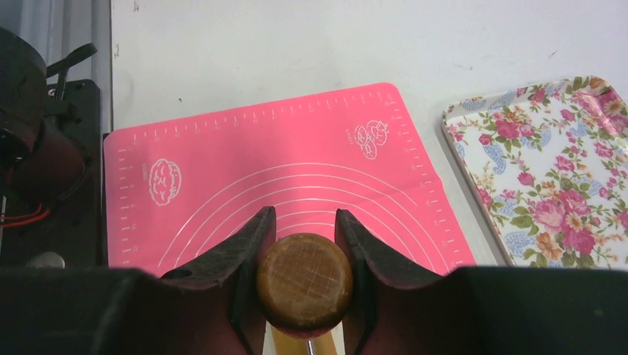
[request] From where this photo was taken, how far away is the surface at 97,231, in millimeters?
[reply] roughly 265 millimeters
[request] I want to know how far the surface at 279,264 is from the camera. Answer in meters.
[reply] roughly 0.092 meters
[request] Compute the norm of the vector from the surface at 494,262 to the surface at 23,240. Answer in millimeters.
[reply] roughly 397 millimeters
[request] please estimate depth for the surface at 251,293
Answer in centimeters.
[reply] roughly 9.1 centimeters
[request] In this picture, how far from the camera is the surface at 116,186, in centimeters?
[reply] roughly 28.8 centimeters
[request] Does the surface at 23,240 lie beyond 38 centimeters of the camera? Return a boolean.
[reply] false
